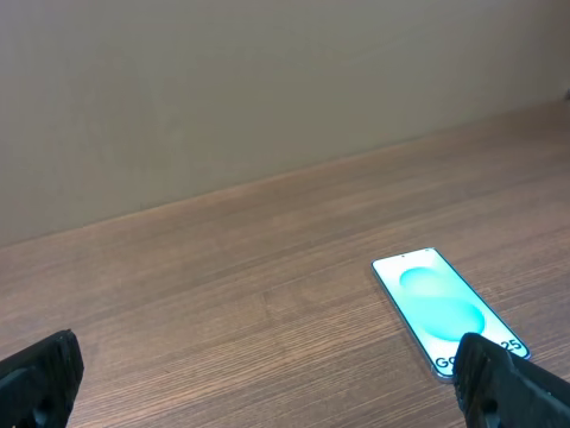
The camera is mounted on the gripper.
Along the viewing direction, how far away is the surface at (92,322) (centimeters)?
38.5 centimeters
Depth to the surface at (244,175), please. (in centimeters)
63.7 centimeters
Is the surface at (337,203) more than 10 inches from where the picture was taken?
yes
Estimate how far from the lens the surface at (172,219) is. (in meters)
0.559 meters
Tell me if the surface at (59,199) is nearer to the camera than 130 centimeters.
yes
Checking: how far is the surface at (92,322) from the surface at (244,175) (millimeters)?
332 millimeters
